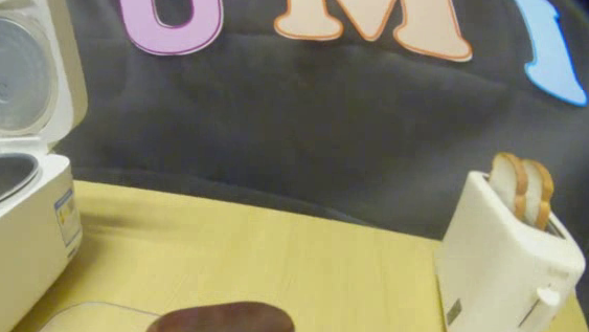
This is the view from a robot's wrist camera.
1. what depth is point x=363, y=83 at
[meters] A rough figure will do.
roughly 0.62 meters
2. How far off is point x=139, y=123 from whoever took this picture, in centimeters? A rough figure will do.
roughly 70 centimeters
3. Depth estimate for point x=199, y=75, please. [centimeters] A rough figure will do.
roughly 66 centimeters
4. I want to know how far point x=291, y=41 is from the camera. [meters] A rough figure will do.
roughly 0.62 meters
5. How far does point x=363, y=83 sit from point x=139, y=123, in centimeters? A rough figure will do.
roughly 48 centimeters
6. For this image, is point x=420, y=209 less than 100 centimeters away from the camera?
yes
